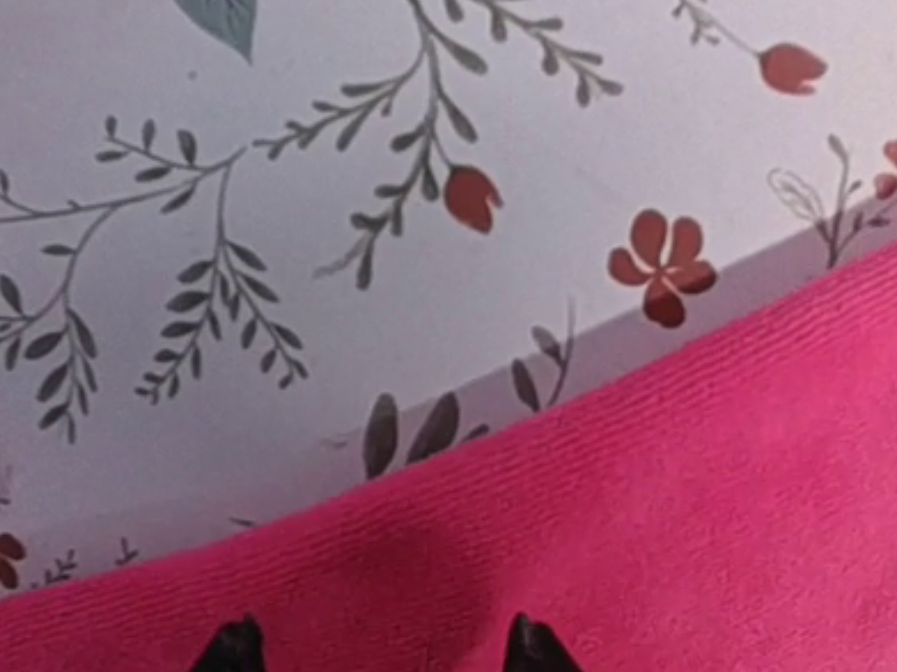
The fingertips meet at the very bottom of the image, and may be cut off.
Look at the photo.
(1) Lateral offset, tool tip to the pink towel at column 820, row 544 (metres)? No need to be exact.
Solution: right by 0.07
